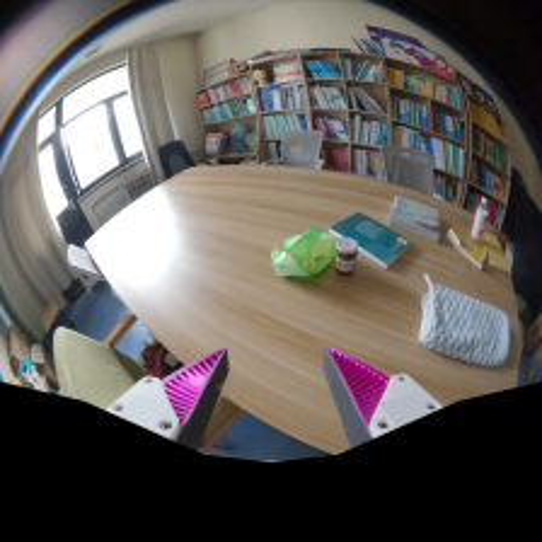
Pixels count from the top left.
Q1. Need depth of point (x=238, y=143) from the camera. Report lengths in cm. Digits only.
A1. 236.8

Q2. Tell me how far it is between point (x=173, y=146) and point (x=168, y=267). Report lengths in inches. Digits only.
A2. 87.0

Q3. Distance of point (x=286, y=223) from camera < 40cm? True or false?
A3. false

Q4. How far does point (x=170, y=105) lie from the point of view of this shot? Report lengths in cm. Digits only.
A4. 179.8

